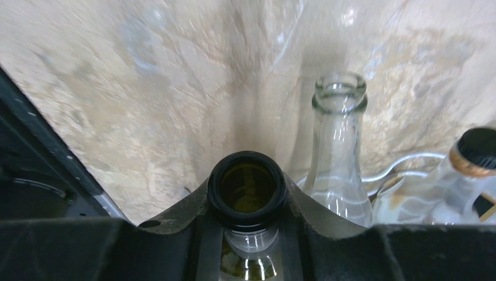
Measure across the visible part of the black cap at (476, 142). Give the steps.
Actual span ≈ 2.5 cm
Edge pixels: (476, 127), (476, 164)
Span in the image = 164 - 127 = 37 px
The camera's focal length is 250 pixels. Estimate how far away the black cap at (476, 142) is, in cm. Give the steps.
Distance from the camera = focal length · actual span / span in the image = 250 · 2.5 / 37 = 16.9 cm
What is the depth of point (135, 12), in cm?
12.9
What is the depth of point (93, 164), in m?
0.220
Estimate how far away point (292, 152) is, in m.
0.234
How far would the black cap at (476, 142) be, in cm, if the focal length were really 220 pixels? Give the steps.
Distance from the camera = focal length · actual span / span in the image = 220 · 2.5 / 37 = 14.9 cm
